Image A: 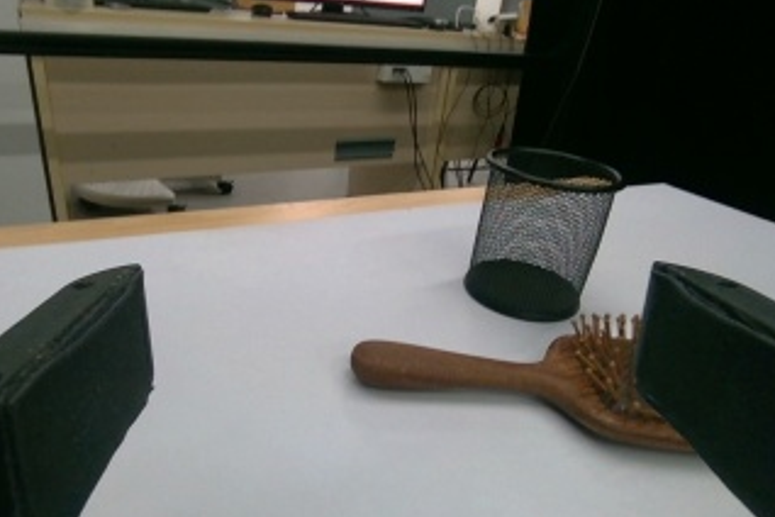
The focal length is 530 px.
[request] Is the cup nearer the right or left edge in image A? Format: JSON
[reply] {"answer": "right"}
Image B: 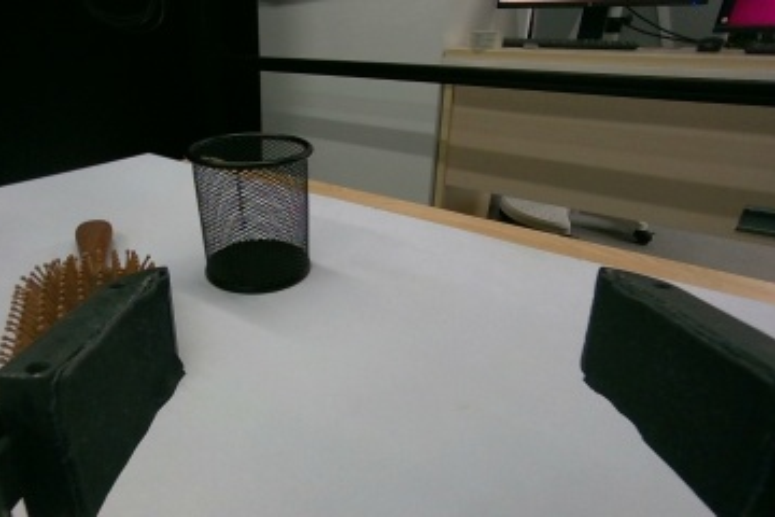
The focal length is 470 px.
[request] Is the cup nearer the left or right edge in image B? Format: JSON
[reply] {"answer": "left"}
